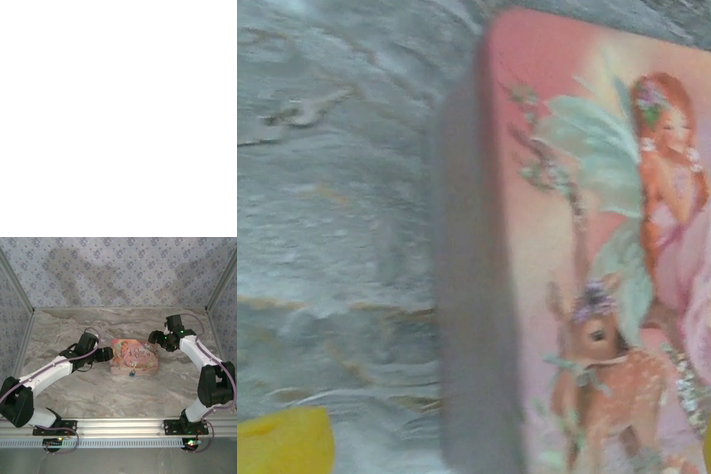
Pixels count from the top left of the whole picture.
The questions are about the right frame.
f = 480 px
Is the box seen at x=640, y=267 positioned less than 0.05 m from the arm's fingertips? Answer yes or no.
No
